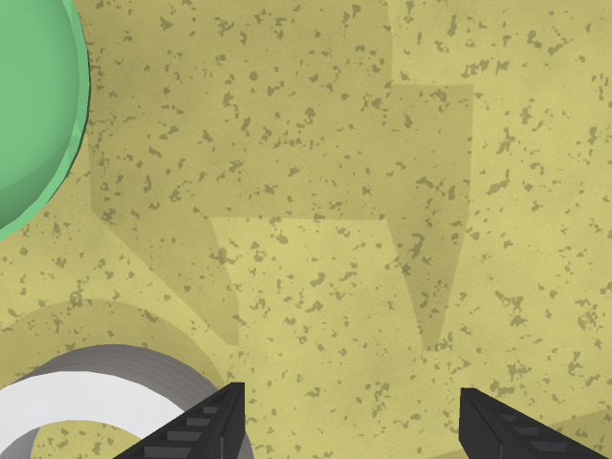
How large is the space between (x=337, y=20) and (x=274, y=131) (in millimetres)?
44

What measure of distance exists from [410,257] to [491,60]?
0.075 meters

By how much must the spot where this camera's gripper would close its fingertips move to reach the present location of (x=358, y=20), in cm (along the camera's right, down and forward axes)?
(0.4, -13.1, 1.4)

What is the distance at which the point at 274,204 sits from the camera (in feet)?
0.489

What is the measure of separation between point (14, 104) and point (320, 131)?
0.112 meters

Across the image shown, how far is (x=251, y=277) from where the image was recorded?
15.2 cm

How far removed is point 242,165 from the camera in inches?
5.84

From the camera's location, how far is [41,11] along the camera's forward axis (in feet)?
0.452

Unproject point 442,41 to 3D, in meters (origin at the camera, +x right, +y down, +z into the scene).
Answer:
(0.048, -0.066, 0.141)

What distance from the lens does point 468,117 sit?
14.3 cm

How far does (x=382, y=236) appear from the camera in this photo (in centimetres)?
14.8

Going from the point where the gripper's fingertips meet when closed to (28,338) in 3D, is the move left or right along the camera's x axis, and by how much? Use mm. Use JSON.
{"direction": "left", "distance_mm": 124}

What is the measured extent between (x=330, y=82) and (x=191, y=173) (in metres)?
0.060

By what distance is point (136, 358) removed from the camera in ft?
0.482

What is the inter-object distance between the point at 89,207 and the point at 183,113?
0.051 metres

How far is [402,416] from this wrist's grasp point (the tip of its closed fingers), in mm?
37

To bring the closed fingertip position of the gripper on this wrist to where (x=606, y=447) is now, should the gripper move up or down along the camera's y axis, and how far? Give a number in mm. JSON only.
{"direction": "down", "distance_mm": 24}

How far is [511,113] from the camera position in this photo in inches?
5.59

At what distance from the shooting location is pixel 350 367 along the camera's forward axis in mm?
153

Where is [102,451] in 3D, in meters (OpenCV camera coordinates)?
(-0.081, 0.089, 0.161)

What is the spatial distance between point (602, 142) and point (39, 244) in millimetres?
210

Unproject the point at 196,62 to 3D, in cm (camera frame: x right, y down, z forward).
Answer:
(-4.0, -6.0, 14.6)
